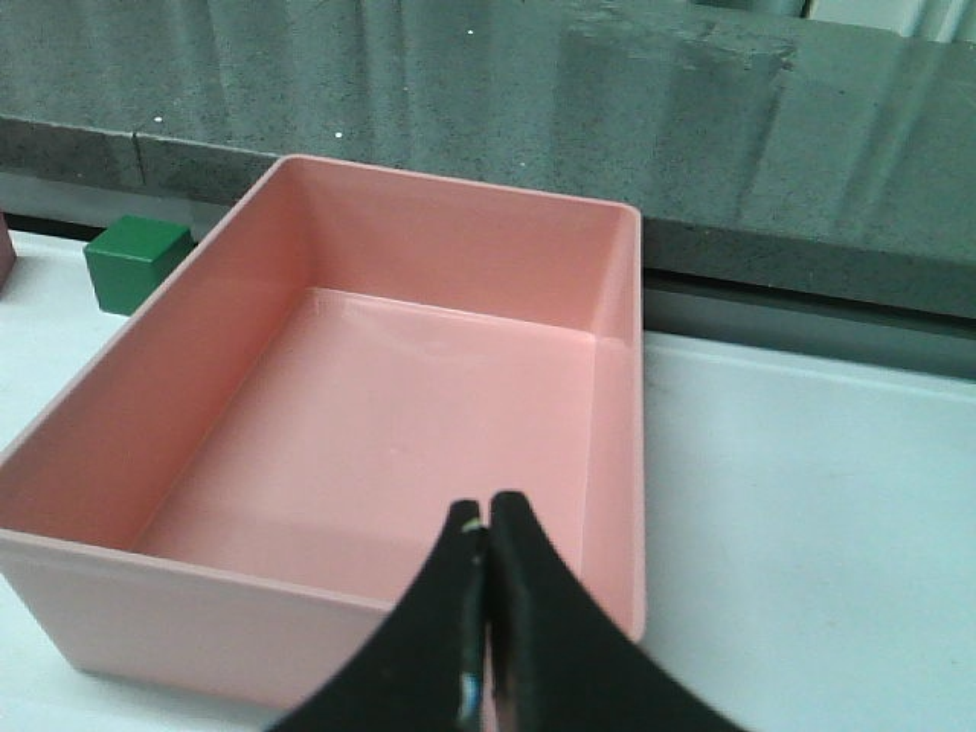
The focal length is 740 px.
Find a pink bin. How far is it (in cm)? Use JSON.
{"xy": [368, 459], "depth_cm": 42.3}
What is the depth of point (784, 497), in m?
0.43
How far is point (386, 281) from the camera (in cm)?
54.2
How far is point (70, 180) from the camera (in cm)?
56.1
